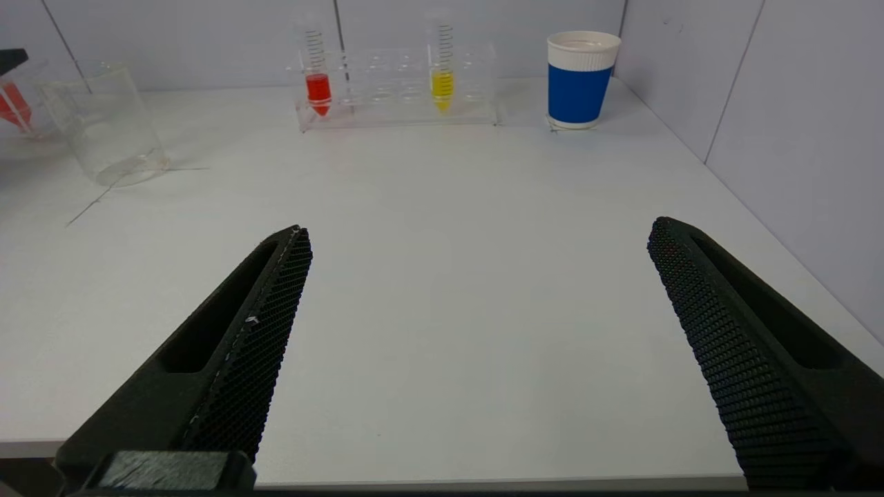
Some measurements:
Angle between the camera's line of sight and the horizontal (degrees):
38
